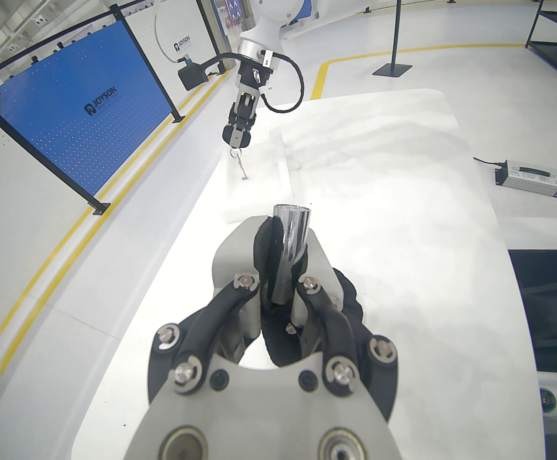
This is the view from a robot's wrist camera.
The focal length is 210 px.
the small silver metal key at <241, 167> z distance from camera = 19.3 inches
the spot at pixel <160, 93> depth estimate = 92.4 inches
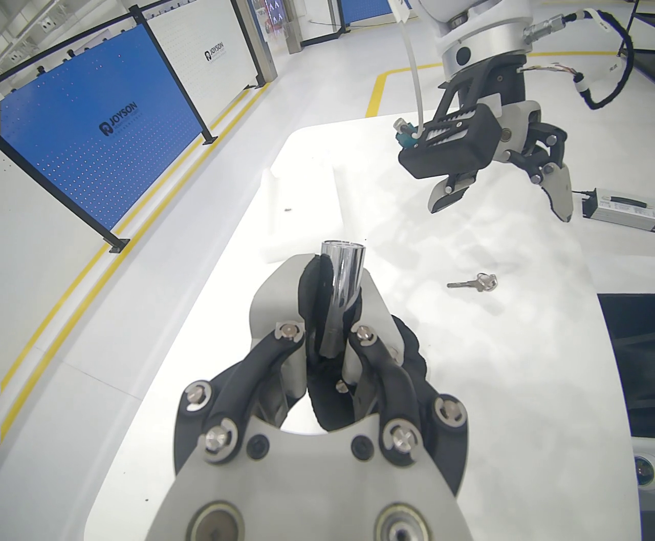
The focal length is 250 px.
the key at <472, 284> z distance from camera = 13.1 inches
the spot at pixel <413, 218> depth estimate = 16.9 inches
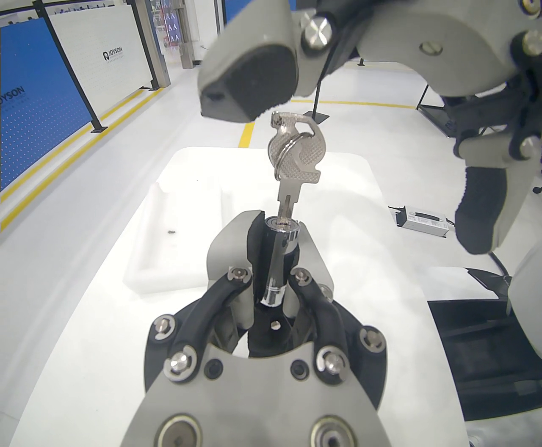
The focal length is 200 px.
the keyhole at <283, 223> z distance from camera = 4.1 inches
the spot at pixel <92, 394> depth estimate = 9.9 inches
